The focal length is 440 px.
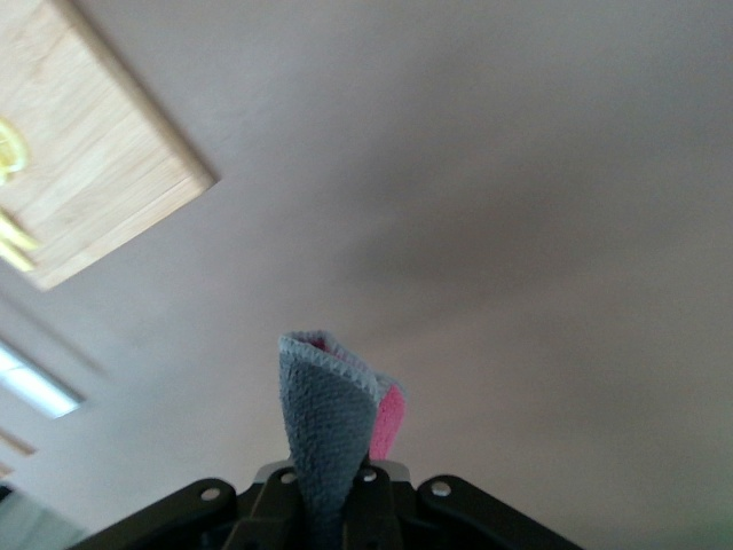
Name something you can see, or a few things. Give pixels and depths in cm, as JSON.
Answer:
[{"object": "cloth", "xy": [326, 418], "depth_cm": 11.0}]

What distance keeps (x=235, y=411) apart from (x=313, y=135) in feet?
1.515

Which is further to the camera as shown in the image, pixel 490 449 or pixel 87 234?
pixel 490 449

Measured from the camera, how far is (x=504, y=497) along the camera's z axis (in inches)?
24.13

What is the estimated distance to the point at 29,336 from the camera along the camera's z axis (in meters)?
0.680

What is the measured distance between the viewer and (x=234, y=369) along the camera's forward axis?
58.8 cm

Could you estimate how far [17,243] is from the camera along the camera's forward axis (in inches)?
20.34

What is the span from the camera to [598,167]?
31.6 cm

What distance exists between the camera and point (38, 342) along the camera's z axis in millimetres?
683

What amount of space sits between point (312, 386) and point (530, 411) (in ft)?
1.457

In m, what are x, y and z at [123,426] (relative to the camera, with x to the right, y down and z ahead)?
(-0.445, 0.271, 0.795)

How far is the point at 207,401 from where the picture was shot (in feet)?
2.168

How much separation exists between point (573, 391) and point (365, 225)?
0.909ft

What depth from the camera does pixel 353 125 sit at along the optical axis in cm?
34.4

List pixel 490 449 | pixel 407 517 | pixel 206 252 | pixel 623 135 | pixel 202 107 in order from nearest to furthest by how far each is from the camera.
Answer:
pixel 407 517
pixel 623 135
pixel 202 107
pixel 206 252
pixel 490 449

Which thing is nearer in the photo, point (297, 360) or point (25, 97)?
point (297, 360)

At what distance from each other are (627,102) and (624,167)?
46 millimetres

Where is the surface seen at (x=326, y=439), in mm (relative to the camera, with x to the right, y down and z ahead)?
(-11, 40, 110)
